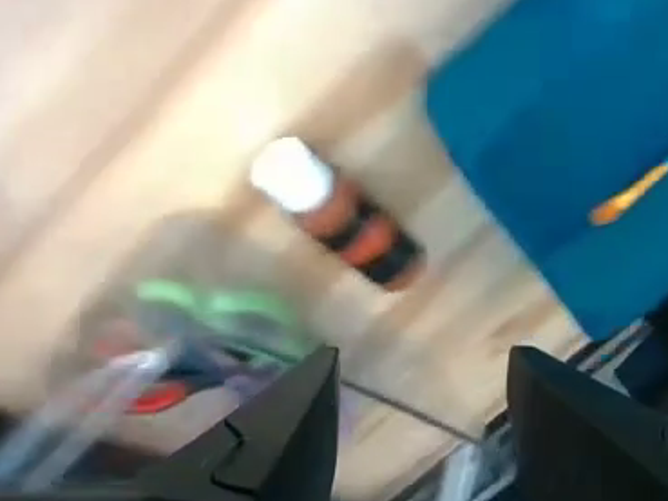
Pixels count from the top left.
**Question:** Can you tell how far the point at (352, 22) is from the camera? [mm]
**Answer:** 249 millimeters or so.

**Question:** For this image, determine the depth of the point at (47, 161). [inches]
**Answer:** The depth is 9.7 inches.

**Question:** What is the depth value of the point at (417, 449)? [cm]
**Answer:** It's about 47.3 centimeters away.

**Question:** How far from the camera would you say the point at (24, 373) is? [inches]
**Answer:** I'd say 12.2 inches.

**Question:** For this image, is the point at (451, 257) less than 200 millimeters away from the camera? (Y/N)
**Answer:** N.

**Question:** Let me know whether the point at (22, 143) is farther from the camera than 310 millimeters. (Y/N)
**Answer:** N.

